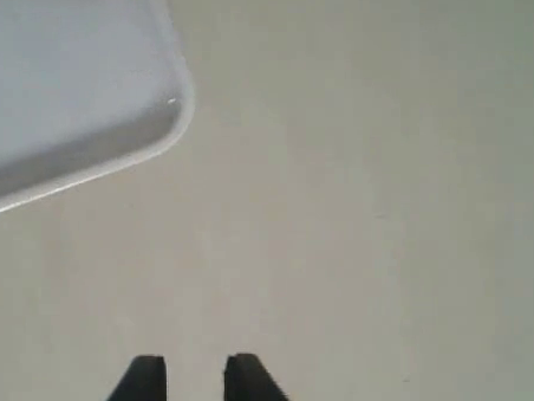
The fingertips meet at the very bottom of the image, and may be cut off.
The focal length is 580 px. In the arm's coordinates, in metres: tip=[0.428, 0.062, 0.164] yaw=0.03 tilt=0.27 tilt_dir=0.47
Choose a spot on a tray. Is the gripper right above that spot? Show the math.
Tray: at (27, 107)
Going straight down, the gripper lands at: (101, 216)
Offset right in the picture ≈ -0.033 m
Offset up in the picture ≈ 0.053 m
Picture right, in the arm's axes = (cos(yaw), sin(yaw)) = (cos(0.03), sin(0.03)) = (1.000, 0.030)
Picture up, in the arm's axes = (-sin(yaw), cos(yaw)) = (-0.030, 1.000)
Move = offset right * picture right + offset up * picture up = -0.033 * (1.000, 0.030) + 0.053 * (-0.030, 1.000) = (-0.035, 0.052) m
Target = tip + move = (0.428, 0.062) + (-0.035, 0.052) = (0.393, 0.114) m
Distance to move = sqrt((-0.035)^2 + 0.052^2) = 0.063 m
Lined up (within 0.02 m)? 0.063 >= 0.02, so no
